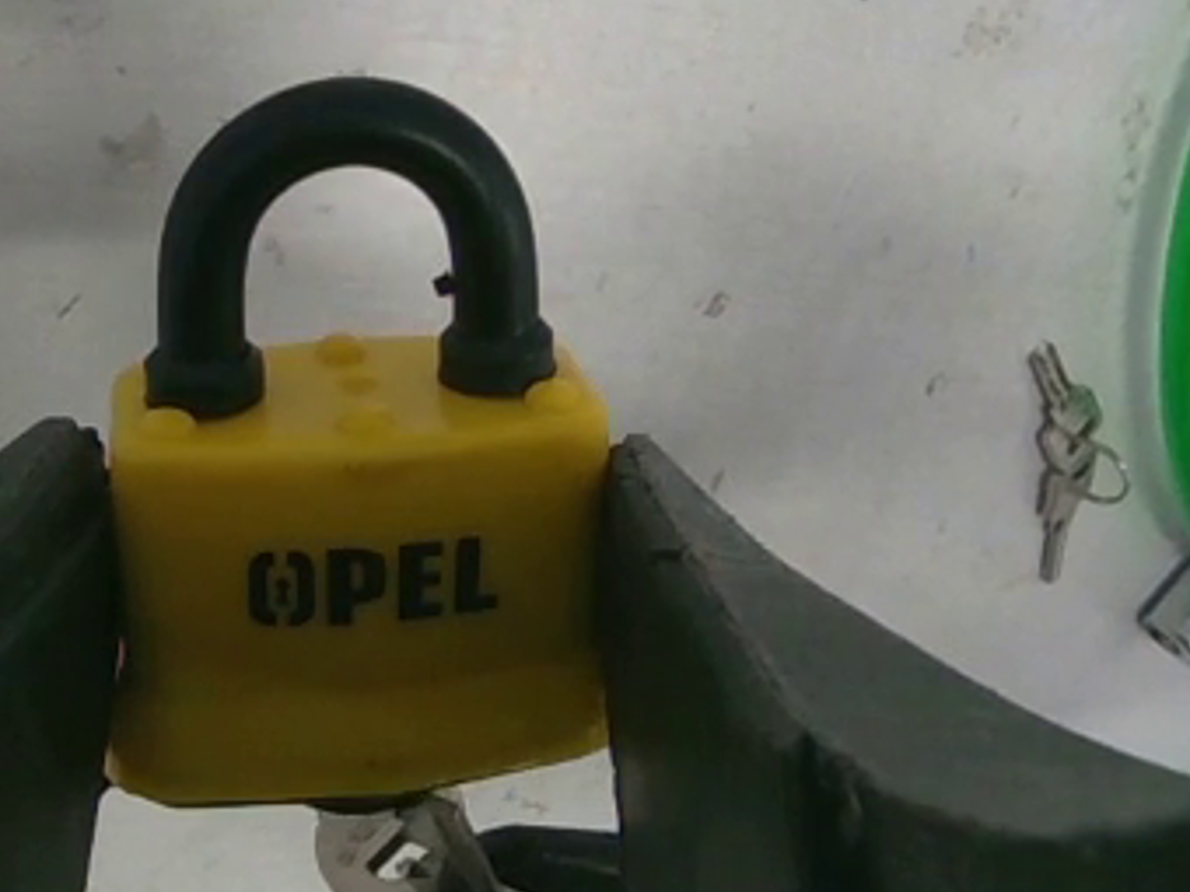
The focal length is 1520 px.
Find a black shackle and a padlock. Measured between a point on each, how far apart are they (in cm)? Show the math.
Black shackle: at (334, 124), depth ≈ 12.6 cm
Padlock: at (355, 477), depth ≈ 12.7 cm
Offset across the image ≈ 2.9 cm
Depth offset = 12.7 - 12.6 = 0.1 cm
Straight-line distance = sqrt(offset across the image^2 + depth offset^2) = sqrt(2.9^2 + 0.1^2) = 2.9 cm
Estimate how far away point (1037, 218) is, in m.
0.327
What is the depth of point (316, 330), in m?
0.237
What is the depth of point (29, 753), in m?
0.107
